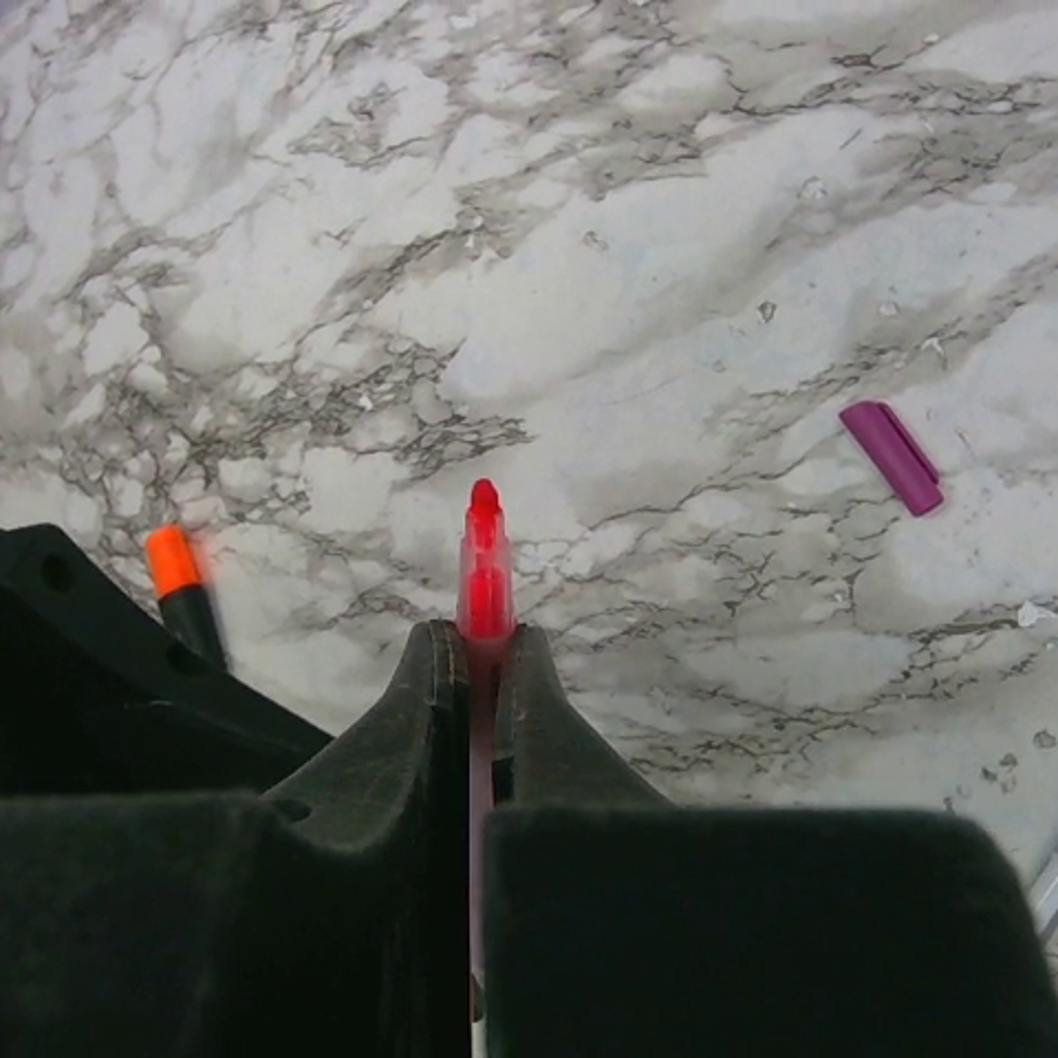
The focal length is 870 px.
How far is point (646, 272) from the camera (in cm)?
33.6
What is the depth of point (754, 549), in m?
0.306
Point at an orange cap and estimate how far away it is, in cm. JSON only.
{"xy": [168, 545], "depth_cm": 44.0}
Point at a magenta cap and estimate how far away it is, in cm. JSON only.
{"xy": [873, 424], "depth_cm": 28.0}
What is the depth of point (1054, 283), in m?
0.266
